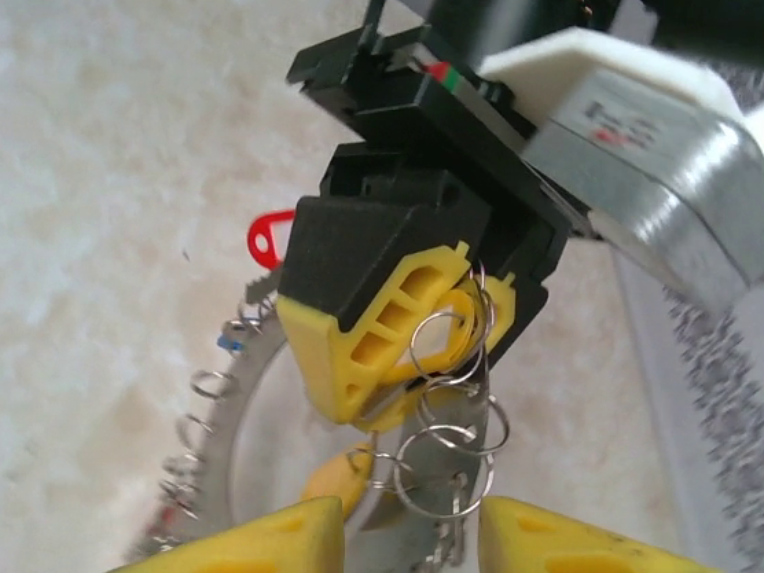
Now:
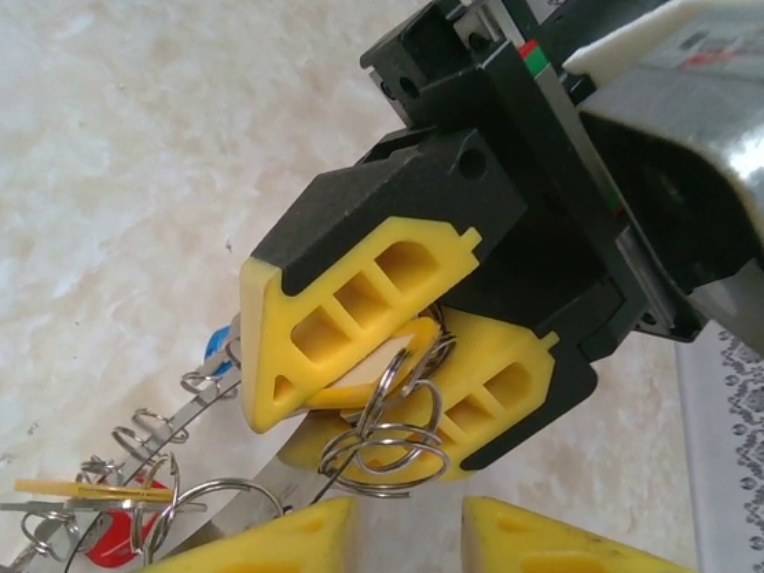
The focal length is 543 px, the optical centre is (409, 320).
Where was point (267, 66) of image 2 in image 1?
[193, 79]
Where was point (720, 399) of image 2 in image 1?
[668, 331]
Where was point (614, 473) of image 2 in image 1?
[579, 413]
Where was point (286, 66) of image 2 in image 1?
[211, 76]
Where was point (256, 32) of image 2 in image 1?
[177, 47]
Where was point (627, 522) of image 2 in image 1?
[596, 456]
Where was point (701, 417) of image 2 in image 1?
[653, 351]
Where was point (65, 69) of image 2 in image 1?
out of view
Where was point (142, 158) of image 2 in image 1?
[88, 183]
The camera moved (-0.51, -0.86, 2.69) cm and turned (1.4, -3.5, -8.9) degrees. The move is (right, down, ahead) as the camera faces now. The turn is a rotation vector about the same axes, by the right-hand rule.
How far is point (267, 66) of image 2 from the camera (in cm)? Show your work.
Match in image 1: (193, 79)
Lens distortion: small
Without the rotation = (193, 79) rotated by (-1.4, 3.5, 8.9) degrees = (270, 72)
Parallax in y = 72 - 66 = 6 px, too small to triangulate
Depth by eye ~ 37.9 cm
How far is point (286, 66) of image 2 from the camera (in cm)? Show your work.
Match in image 1: (211, 76)
Lens distortion: small
Without the rotation = (211, 76) rotated by (-1.4, 3.5, 8.9) degrees = (287, 72)
Parallax in y = 72 - 66 = 6 px, too small to triangulate
Depth by eye ~ 39.1 cm
